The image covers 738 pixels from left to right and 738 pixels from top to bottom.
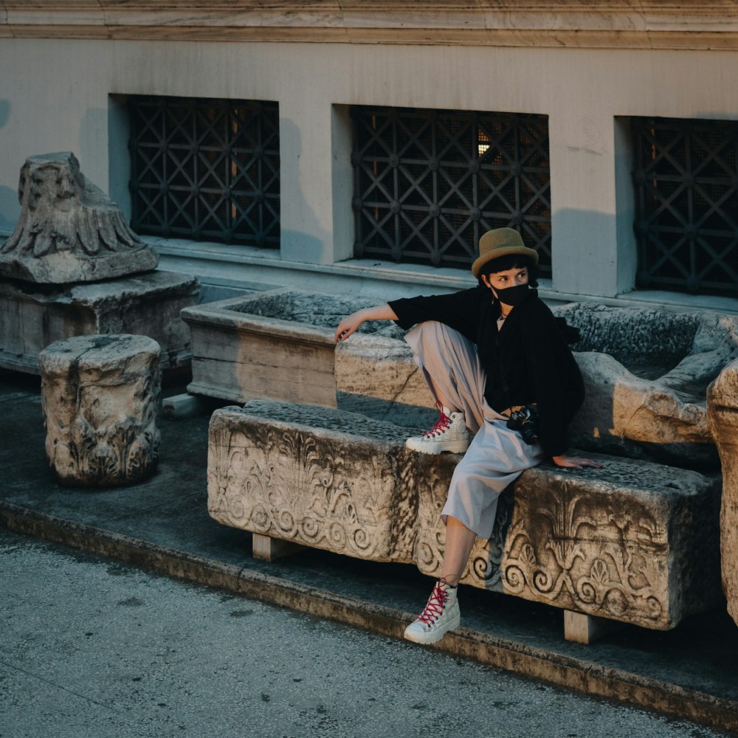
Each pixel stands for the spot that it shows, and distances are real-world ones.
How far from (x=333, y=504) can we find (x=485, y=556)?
2.37ft

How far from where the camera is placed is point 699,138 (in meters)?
7.63

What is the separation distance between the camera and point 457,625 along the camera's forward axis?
5141mm

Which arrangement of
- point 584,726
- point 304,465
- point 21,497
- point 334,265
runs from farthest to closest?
point 334,265
point 21,497
point 304,465
point 584,726

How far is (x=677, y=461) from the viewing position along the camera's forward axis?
5176 millimetres

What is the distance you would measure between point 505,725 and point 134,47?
22.4 ft

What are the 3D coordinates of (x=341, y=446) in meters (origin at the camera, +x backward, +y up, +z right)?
(-5.46, -0.32, -0.11)

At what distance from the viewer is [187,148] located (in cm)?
1003

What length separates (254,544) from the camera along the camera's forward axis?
19.5 ft

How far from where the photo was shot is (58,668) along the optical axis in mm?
5141

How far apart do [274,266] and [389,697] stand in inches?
201

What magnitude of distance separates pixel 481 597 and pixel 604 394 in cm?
99

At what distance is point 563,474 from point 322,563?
1.41m

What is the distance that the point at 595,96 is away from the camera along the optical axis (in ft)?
25.3

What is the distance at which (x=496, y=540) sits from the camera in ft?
16.8

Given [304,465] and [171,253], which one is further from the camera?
[171,253]

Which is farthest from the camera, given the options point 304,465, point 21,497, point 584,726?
point 21,497

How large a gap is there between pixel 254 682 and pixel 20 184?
503cm

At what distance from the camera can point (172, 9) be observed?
9.50 m

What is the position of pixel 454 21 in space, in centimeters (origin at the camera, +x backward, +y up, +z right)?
(-812, 211, 52)

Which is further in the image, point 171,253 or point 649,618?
point 171,253

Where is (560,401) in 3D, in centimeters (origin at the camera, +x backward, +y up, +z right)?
(-506, -12, 72)

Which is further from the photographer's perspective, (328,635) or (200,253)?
(200,253)
